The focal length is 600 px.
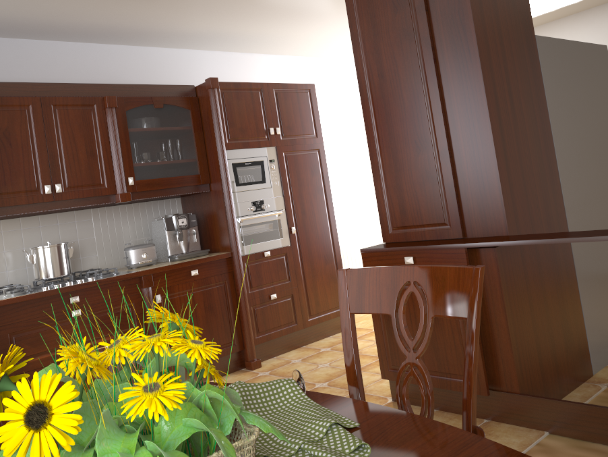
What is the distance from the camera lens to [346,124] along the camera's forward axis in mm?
5874

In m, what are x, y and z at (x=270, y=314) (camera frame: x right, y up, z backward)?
(-0.24, -0.62, -4.40)

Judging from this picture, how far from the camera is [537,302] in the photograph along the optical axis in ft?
9.08

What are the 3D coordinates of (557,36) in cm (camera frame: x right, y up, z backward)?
(246, 185, -562)

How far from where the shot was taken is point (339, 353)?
425cm

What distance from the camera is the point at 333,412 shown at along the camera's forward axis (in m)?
0.95

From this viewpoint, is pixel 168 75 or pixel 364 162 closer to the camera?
pixel 168 75

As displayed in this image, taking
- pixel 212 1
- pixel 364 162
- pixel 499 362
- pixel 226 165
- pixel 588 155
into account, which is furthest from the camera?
pixel 364 162

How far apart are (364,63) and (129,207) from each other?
2137 millimetres

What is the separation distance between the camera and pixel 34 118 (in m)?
3.49

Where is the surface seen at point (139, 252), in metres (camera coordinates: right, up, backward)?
(-1.09, -0.15, -4.01)

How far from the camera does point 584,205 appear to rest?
10.4 feet

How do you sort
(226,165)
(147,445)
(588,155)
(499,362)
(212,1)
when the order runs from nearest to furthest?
(147,445), (499,362), (588,155), (212,1), (226,165)

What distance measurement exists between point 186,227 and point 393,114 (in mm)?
1854

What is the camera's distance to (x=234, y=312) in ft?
13.8

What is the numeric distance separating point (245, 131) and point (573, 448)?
291cm

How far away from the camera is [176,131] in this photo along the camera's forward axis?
13.5ft

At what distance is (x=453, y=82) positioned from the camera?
2.74m

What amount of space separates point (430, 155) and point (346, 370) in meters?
1.87

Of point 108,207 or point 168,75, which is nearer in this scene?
point 108,207

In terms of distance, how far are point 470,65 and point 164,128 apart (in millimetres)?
2212

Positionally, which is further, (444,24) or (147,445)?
(444,24)

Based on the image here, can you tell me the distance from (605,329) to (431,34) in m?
1.81
